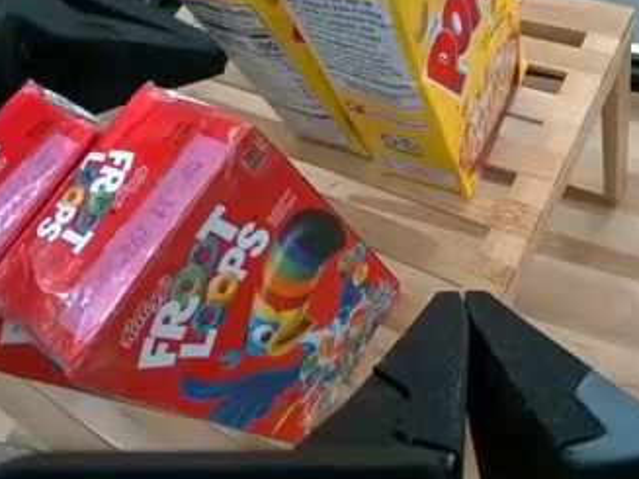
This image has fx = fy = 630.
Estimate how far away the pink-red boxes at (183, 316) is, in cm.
15.9
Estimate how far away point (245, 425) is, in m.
0.202
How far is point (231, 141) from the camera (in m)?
0.155
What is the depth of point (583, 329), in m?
0.397
